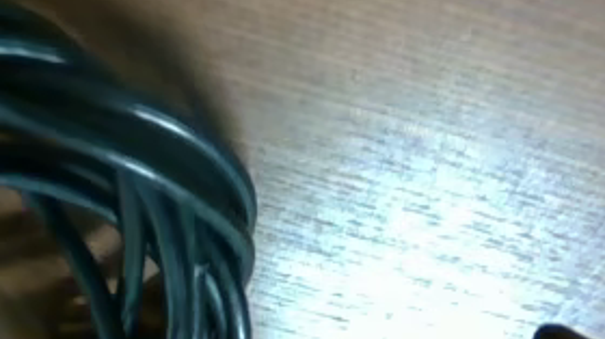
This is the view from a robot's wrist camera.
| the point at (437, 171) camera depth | 6.9 in |
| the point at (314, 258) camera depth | 7.2 in |
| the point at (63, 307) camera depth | 7.1 in |
